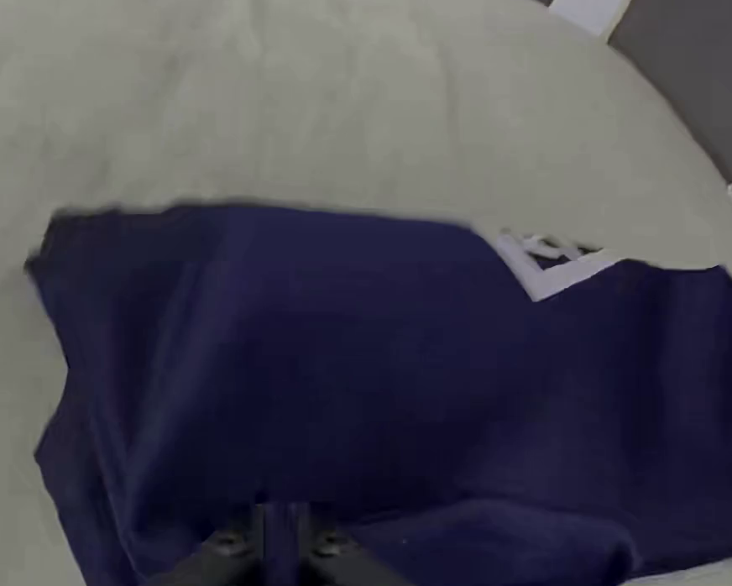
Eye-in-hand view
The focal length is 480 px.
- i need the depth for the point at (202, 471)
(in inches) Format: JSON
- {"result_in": 5.0}
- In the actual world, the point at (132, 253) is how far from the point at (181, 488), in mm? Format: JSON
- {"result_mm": 86}
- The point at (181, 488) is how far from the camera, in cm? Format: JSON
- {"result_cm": 12.3}
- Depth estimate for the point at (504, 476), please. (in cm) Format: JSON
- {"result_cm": 16.4}
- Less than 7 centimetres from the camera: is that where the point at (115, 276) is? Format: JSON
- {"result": false}
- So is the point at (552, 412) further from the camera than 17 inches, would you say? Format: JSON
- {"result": false}
